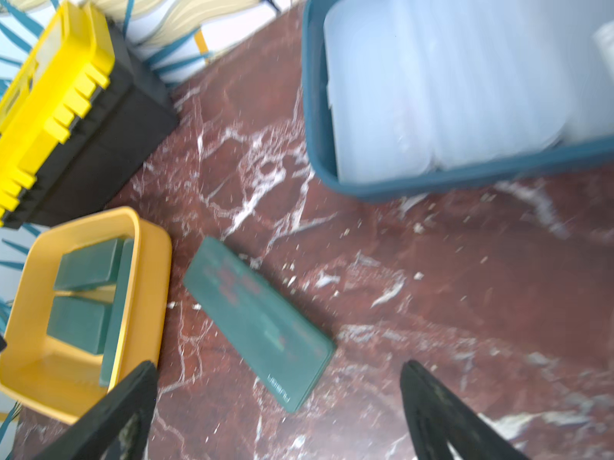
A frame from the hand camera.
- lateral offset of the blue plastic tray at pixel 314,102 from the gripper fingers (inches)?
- right by 1.4 in
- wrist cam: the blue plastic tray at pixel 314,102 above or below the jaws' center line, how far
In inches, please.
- up by 3.0 in
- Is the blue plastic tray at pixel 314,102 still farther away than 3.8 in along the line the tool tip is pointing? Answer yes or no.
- yes
